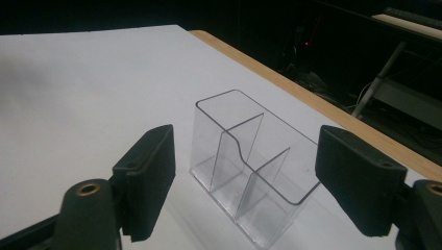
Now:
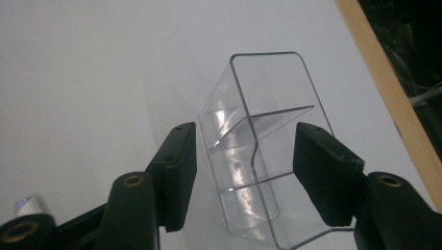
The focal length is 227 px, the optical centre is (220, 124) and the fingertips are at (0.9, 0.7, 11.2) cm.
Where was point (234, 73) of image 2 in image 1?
[202, 111]
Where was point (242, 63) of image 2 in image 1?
[205, 105]
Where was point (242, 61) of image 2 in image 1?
[205, 104]
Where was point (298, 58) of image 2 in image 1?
[240, 93]
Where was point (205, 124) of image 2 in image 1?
[199, 174]
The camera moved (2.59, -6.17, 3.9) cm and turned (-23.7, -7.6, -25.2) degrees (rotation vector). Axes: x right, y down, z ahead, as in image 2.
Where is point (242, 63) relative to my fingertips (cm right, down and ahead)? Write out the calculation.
Same point in image 1: (205, 105)
Lens distortion: small
Without the rotation = (205, 105) rotated by (23.7, 7.6, 25.2) degrees = (268, 5)
Parallax in y = 5 - 63 = -58 px
Pixels from centre = 5 - 124 = -119 px
Depth = (focal length * move down - pixels from centre * move ahead) / parallax = (227 * (-6.17) - (-119) * 3.9) / (-58) = (-1400.59 - (-464.1)) / (-58) = -936.49 / (-58) = 16.1 cm
Right of the camera = (x - centre x) * depth / focal length = (242 - 220) * 16.1 / 227 = 1.6 cm
Down from the camera = (y - centre y) * depth / focal length = (63 - 124) * 16.1 / 227 = -4.3 cm
Offset = (right, down, depth) - fingertips = (1.6, -4.3, 16.1) - (0.9, 0.7, 11.2) = (0.7, -5.0, 4.9) cm
Between the fingers? no
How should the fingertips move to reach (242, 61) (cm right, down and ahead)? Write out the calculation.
Same point in image 1: (205, 104)
Lens distortion: small
Without the rotation = (205, 104) rotated by (23.7, 7.6, 25.2) degrees = (269, 4)
Parallax in y = 4 - 61 = -57 px
Pixels from centre = 4 - 124 = -120 px
Depth = (focal length * move down - pixels from centre * move ahead) / parallax = (227 * (-6.17) - (-120) * 3.9) / (-57) = (-1400.59 - (-468)) / (-57) = -932.59 / (-57) = 16.4 cm
Right of the camera = (x - centre x) * depth / focal length = (242 - 220) * 16.4 / 227 = 1.6 cm
Down from the camera = (y - centre y) * depth / focal length = (61 - 124) * 16.4 / 227 = -4.6 cm
Offset = (right, down, depth) - fingertips = (1.6, -4.6, 16.4) - (0.9, 0.7, 11.2) = (0.7, -5.3, 5.2) cm
Between the fingers? no
